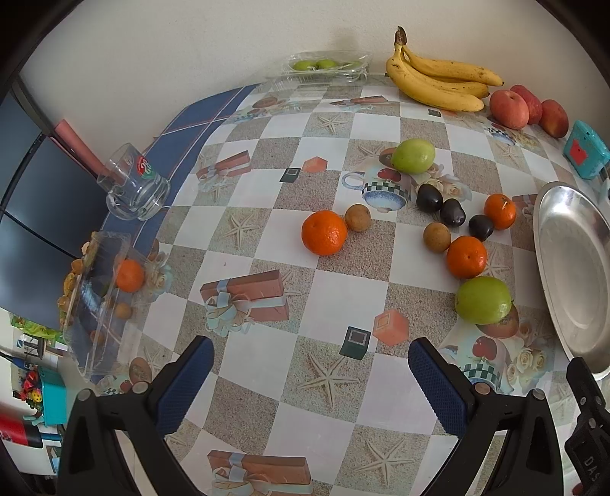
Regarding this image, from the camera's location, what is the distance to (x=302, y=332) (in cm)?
19.7

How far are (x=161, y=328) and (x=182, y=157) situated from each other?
1.048 feet

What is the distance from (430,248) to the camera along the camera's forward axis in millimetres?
189

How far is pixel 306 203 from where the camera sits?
248 millimetres

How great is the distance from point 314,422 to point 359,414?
1.50 inches

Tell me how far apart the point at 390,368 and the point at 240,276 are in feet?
0.55

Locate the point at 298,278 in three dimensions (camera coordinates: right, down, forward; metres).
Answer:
(-0.010, 0.009, 0.217)

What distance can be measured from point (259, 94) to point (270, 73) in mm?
57

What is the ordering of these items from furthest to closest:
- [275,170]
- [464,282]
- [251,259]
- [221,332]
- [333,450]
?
[275,170] > [251,259] > [221,332] > [464,282] > [333,450]

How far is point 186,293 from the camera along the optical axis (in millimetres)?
241

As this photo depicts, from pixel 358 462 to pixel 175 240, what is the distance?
33.0cm

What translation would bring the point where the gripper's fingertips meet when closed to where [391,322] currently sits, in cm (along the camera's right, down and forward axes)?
(6.9, 1.0, 5.2)

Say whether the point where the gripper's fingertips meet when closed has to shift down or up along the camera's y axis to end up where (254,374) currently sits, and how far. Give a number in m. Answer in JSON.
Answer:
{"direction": "down", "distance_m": 0.060}

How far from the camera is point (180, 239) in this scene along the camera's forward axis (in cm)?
27.6

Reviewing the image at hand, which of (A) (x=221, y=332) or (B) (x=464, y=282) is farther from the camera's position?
(A) (x=221, y=332)

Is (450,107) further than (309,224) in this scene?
Yes

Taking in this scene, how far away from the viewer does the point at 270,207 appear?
0.845ft

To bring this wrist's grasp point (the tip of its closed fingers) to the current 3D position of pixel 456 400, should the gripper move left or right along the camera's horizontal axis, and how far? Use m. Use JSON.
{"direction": "right", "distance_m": 0.051}

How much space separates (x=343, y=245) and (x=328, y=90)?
33.1cm

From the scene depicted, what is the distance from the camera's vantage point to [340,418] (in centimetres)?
16.2

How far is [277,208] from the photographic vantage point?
0.836 ft

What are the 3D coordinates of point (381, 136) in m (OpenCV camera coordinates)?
(0.095, -0.174, 0.262)

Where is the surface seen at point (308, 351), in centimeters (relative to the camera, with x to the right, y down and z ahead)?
(-0.1, 7.0, 19.0)

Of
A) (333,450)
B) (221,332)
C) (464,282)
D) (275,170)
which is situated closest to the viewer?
(333,450)

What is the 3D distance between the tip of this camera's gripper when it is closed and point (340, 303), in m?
0.07

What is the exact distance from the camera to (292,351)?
7.60 inches

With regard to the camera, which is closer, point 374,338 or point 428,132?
point 374,338
